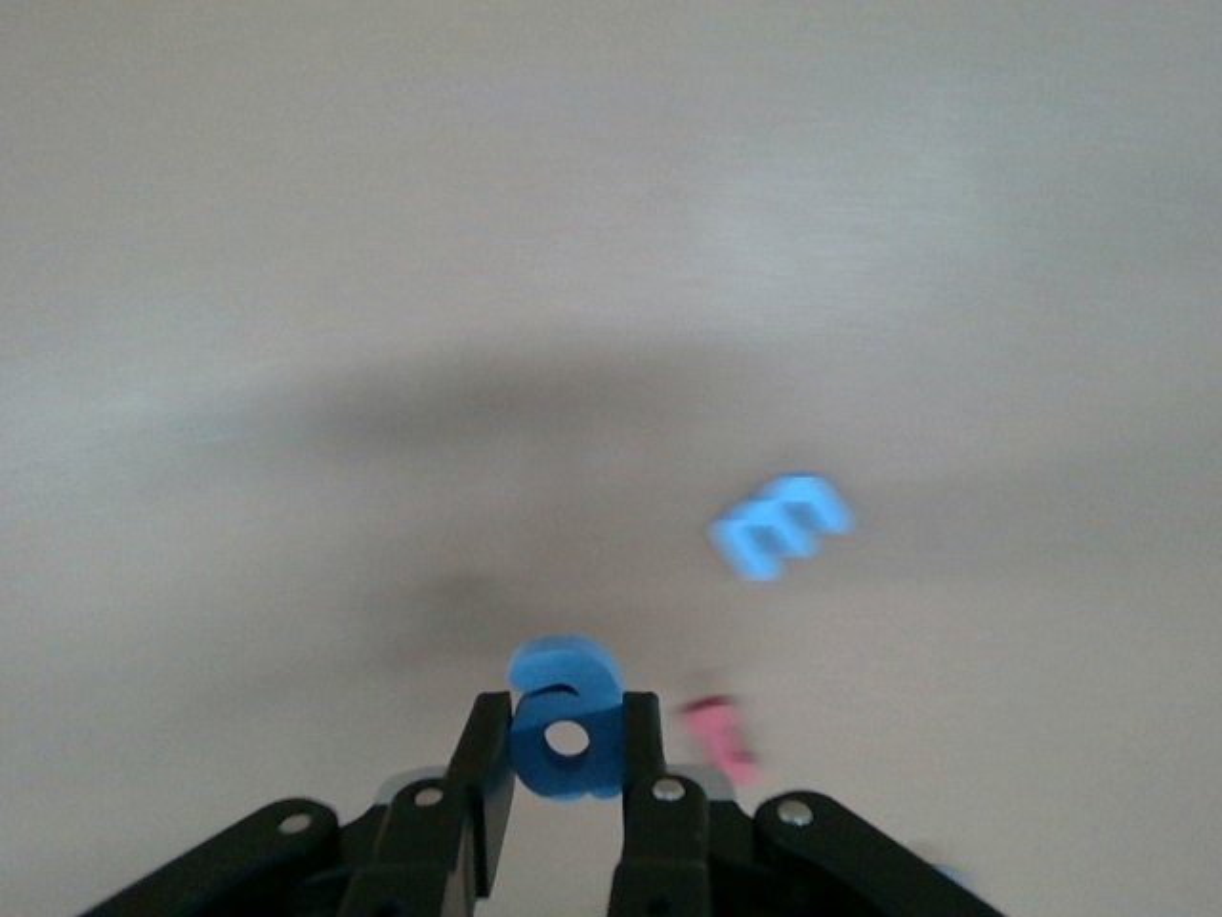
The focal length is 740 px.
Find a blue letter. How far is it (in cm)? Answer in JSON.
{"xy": [568, 717], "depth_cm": 15.0}
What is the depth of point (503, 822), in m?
0.14
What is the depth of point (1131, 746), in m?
0.26
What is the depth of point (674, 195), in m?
0.23
